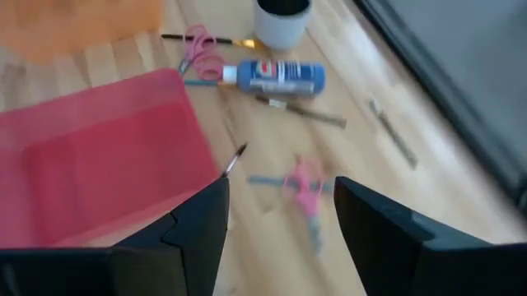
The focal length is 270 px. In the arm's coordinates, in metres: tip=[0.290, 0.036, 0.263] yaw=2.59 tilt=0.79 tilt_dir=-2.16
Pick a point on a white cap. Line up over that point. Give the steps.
White cap: pixel (229, 69)
Spot straight below the gripper: (261, 245)
Gap right in the picture ~ -0.055 m
Gap up in the picture ~ 0.261 m
Picture right, in the arm's axes = (cos(yaw), sin(yaw)) = (cos(2.59), sin(2.59)) = (-0.852, 0.524)
Picture up, in the arm's axes = (-sin(yaw), cos(yaw)) = (-0.524, -0.852)
Move = gap right * picture right + gap up * picture up = -0.055 * (-0.852, 0.524) + 0.261 * (-0.524, -0.852) = (-0.090, -0.251) m
Target = tip + move = (0.290, 0.036) + (-0.090, -0.251) = (0.200, -0.215) m
Length of the move = sqrt((-0.090)**2 + (-0.251)**2) = 0.267 m
Lined up already (within 0.02 m)? 0.267 >= 0.02, so no
